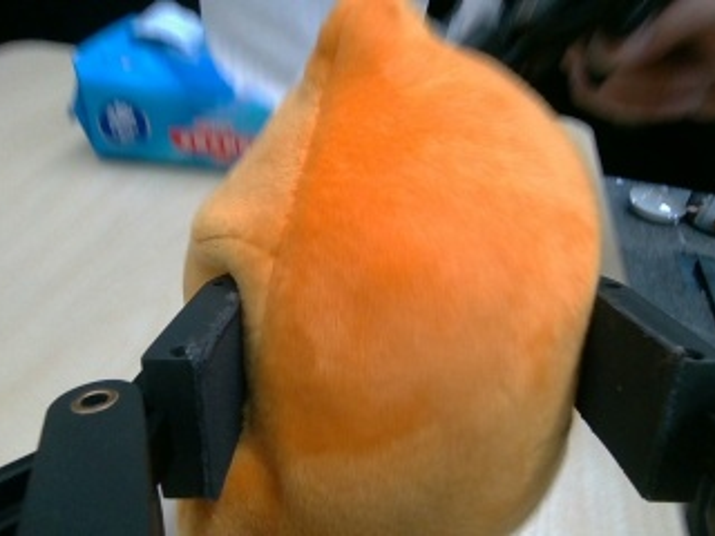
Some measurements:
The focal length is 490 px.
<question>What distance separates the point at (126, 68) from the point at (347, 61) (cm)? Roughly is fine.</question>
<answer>28</answer>
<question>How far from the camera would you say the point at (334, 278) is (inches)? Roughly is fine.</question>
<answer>3</answer>
